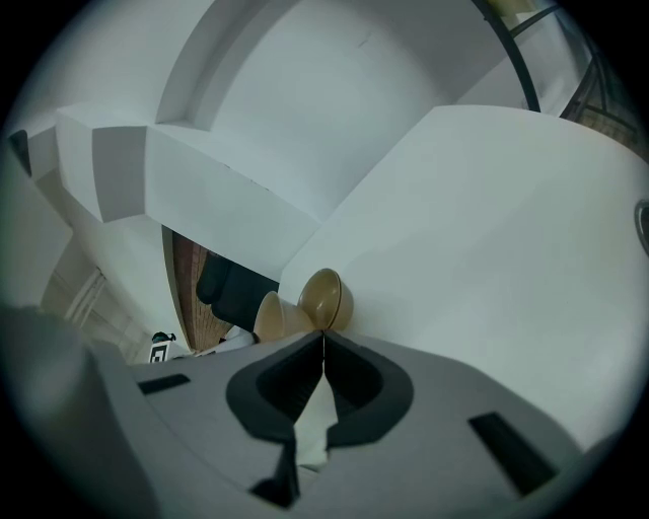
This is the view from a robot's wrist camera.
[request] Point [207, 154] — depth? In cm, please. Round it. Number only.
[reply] 33
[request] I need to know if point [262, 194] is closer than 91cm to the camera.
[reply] Yes
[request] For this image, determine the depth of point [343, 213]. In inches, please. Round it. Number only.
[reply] 17
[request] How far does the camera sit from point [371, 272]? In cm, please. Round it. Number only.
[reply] 24
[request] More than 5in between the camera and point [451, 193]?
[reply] Yes
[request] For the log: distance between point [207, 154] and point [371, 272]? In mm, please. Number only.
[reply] 539
